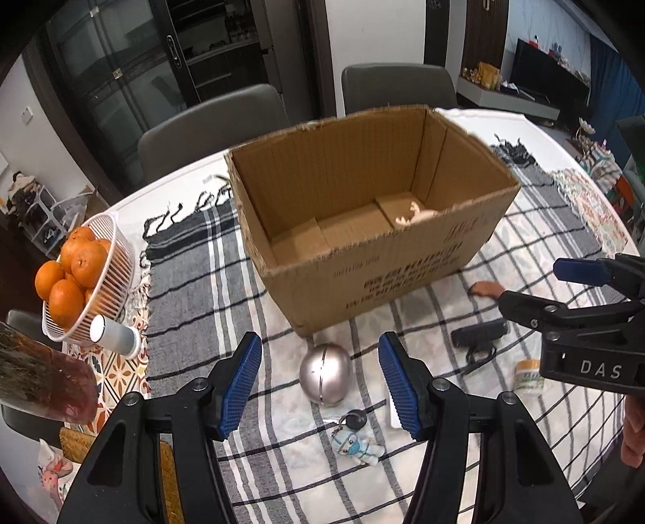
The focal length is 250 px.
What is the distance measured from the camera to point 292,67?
108.6 centimetres

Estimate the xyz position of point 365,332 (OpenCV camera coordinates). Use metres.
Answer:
(0.050, 0.063, 0.261)

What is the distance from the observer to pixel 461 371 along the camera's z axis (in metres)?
0.224

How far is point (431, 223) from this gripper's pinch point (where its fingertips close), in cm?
9.9

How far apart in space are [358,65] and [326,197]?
0.475 meters

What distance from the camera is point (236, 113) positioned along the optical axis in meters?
0.443

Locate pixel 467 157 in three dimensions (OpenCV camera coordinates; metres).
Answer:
(0.156, -0.123, 0.207)

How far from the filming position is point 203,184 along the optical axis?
42.4 centimetres

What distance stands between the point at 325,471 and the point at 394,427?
3.36 inches

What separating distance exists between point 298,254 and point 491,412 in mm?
267

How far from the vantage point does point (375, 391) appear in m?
0.229

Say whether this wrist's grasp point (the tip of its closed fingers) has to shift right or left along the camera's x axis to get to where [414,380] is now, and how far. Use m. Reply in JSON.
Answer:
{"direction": "right", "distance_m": 0.035}

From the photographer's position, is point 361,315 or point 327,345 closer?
point 327,345

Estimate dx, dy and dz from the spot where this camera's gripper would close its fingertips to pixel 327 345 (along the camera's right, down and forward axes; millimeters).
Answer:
(8, 35, 106)

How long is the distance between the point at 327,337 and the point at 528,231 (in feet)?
1.208

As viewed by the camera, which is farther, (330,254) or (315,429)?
(315,429)

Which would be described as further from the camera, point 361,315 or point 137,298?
point 137,298

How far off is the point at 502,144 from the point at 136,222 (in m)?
0.840

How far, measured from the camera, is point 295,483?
0.611 ft

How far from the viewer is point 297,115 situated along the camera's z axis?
55.35 inches

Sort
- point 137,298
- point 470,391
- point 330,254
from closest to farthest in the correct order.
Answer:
point 330,254 < point 470,391 < point 137,298

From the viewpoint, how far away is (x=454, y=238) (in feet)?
0.593

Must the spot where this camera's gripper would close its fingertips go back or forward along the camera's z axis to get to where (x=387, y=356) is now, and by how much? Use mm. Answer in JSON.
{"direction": "back", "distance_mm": 28}

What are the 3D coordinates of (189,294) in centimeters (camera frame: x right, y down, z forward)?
(-17.8, 2.8, 30.5)

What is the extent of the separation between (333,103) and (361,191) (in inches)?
48.06

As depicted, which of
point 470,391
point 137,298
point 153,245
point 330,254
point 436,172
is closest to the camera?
point 330,254

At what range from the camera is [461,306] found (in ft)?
0.854
